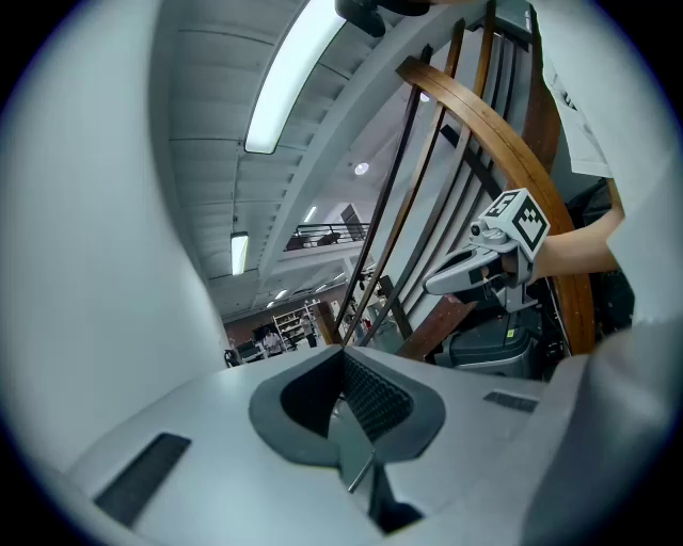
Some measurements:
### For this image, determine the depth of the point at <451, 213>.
185 cm.

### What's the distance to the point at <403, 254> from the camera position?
263 cm.

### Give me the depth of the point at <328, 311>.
195 cm.

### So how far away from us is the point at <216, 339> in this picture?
173 cm.

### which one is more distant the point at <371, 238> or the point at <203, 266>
The point at <203, 266>.

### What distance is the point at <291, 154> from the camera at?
130 cm.

